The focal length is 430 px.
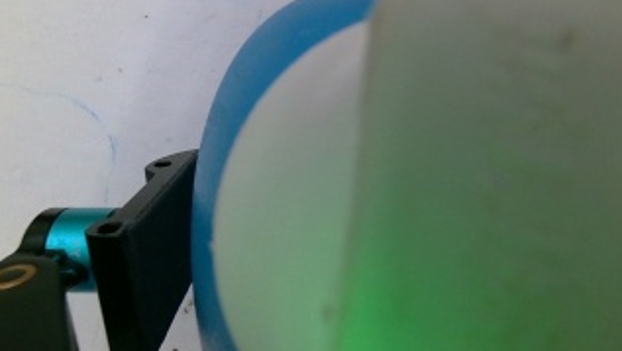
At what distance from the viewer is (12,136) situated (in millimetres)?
220

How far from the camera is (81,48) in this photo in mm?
223

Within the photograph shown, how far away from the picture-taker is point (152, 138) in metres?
0.219

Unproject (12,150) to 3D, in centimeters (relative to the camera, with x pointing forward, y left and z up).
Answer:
(21.9, 15.2, 1.3)

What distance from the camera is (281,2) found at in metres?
0.224

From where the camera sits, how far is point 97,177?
0.218 m

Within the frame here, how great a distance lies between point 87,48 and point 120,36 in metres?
0.018

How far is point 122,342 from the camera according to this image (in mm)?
85

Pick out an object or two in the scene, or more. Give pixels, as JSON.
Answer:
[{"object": "bottle", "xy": [301, 226]}]

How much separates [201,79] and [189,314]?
119 mm

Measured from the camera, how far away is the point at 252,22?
223 millimetres

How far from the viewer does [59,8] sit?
225 mm

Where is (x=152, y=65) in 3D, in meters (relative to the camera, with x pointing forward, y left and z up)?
(0.222, 0.083, 0.058)

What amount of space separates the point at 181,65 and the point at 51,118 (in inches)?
2.82

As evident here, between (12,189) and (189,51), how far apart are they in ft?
0.371
